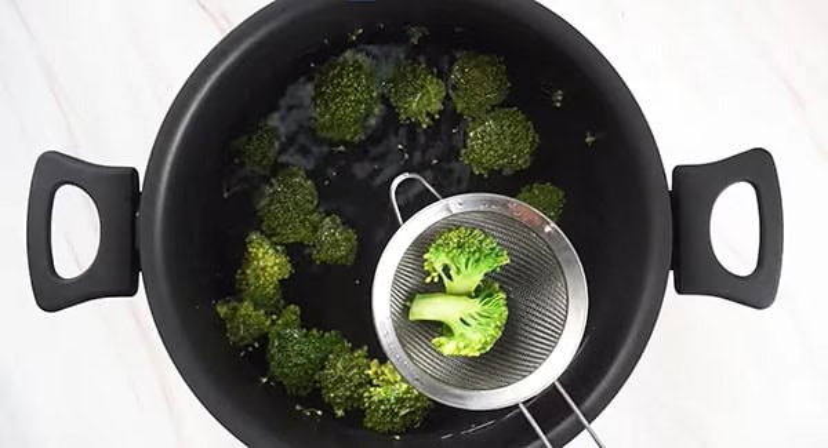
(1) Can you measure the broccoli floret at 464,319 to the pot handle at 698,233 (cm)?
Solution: 11.3 centimeters
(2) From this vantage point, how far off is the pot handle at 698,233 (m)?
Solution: 0.782 meters
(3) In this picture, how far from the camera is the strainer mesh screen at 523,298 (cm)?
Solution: 82.5 centimeters
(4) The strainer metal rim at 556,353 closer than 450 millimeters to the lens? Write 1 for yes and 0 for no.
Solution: 0
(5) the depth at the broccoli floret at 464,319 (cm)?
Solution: 79.6 centimeters
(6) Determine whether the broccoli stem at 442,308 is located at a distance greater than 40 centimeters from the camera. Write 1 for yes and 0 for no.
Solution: 1
